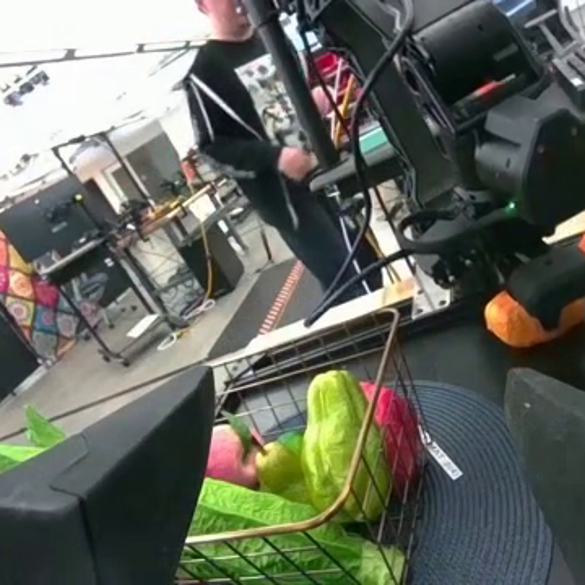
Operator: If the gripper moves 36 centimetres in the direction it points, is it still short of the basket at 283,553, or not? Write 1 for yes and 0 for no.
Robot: 0
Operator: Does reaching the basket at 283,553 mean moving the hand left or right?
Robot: left
